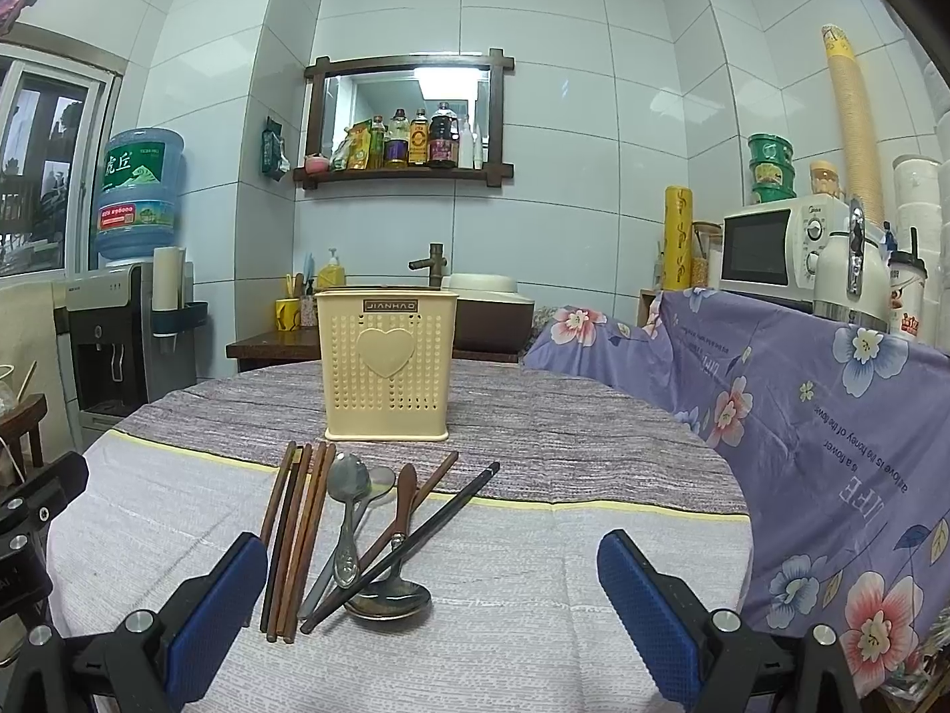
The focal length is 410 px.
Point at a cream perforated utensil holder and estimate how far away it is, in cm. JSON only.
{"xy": [387, 343], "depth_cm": 40.3}
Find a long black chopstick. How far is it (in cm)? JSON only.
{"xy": [447, 512], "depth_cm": 29.8}
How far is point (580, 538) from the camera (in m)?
0.269
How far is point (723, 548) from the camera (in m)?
0.247
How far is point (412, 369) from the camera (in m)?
0.417
